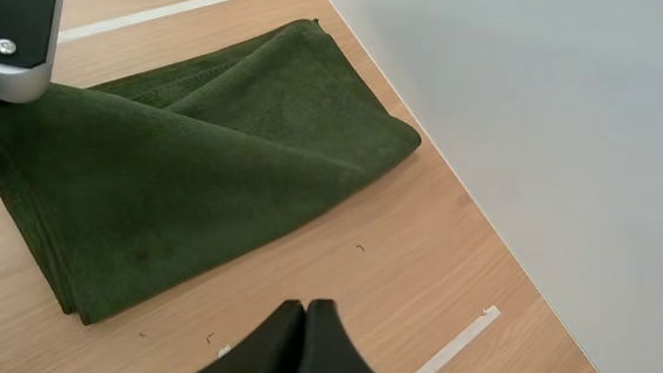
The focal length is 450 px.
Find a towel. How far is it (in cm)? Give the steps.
Location: (182, 168)
Opposite edges: (16, 226), (353, 69)
Size in pixels = √((353 − 16)² + (226 − 69)²) = 372 px
Actual size ≈ 34.6 cm
Depth = focal length × actual size ÷ size in pixels = 450 × 34.6 ÷ 372 = 41.9 cm
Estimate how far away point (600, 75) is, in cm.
33.1
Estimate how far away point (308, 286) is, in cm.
40.5
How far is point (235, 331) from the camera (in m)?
0.371
